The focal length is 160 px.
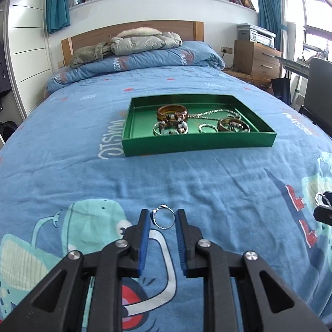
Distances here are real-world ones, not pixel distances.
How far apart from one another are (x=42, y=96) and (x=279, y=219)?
1.888 metres

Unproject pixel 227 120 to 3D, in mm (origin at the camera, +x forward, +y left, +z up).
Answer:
(333, -143, 105)

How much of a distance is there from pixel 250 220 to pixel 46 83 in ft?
6.525

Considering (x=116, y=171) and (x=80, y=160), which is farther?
(x=80, y=160)

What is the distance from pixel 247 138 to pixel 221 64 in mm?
1338

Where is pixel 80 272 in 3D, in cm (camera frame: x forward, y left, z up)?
(5.1, 3.9, -4.8)

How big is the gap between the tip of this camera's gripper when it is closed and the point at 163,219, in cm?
6.0

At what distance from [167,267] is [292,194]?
0.723 feet

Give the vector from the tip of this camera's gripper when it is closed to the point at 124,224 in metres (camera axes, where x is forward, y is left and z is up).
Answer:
(0.050, 0.049, -0.031)

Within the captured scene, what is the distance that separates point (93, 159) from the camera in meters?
0.261

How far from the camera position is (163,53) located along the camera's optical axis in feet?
3.421

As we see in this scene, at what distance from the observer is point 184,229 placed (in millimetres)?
91

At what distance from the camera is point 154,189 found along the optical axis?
0.702ft

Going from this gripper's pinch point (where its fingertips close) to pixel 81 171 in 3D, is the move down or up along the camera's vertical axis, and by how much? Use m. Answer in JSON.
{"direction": "up", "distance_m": 0.031}

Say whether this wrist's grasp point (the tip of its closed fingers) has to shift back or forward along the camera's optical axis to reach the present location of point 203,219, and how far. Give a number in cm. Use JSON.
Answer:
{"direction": "forward", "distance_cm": 5.1}

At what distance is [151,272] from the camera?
0.141m

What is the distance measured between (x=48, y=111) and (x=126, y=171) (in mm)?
633

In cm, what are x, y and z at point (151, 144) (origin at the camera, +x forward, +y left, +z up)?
(25.1, 2.3, 3.4)

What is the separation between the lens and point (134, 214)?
188 millimetres

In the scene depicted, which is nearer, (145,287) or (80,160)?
(145,287)

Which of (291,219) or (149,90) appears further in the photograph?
(149,90)

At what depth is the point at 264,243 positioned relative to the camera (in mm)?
148

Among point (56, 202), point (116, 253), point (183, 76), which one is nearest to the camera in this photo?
point (116, 253)

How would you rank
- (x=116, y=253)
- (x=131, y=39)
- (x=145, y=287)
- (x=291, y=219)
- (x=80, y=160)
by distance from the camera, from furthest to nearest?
(x=131, y=39) → (x=80, y=160) → (x=291, y=219) → (x=145, y=287) → (x=116, y=253)

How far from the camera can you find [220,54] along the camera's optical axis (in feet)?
4.961

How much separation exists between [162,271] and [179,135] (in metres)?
0.192

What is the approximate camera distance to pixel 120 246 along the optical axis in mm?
70
